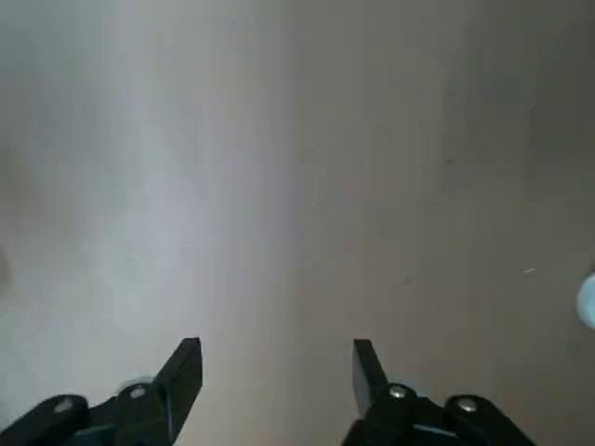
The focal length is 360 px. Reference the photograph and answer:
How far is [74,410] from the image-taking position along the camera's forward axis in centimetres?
9.6

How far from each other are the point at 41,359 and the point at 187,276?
0.22 meters

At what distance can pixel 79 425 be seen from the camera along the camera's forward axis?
0.315 feet

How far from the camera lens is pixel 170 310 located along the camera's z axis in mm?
384

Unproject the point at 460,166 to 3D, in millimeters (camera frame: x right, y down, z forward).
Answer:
(143, -51, 317)

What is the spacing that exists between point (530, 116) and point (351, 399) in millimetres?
331

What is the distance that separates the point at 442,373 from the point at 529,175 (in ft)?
0.72

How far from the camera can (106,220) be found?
36.0 cm

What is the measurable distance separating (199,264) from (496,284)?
11.58 inches

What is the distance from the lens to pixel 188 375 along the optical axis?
0.13 metres

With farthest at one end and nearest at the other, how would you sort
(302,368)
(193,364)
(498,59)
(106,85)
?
(302,368) > (106,85) > (498,59) > (193,364)

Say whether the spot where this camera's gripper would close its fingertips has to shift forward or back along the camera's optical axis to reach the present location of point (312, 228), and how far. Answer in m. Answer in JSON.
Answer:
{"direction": "forward", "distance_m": 0.189}

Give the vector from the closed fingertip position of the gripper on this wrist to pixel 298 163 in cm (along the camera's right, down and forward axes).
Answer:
(0.9, -11.1, 17.2)

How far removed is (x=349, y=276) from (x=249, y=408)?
0.20m

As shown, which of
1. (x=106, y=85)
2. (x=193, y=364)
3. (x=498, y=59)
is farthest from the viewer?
(x=106, y=85)

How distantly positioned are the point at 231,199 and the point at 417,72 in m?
0.20

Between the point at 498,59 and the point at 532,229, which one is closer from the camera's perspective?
the point at 498,59

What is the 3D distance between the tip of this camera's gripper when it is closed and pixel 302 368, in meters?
0.26

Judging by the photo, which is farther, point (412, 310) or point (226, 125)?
point (412, 310)

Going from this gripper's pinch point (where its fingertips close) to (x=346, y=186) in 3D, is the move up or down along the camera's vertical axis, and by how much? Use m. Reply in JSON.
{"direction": "up", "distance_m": 0.090}

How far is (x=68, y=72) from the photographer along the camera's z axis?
0.32 m

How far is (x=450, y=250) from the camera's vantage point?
340 mm

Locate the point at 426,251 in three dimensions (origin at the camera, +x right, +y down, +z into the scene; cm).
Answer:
(12.2, 2.6, 34.3)

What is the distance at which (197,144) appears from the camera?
13.02 inches

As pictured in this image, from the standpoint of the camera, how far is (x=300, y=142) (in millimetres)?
323

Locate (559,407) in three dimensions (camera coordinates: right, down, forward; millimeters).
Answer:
(277, 195, 380)

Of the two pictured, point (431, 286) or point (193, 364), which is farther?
point (431, 286)
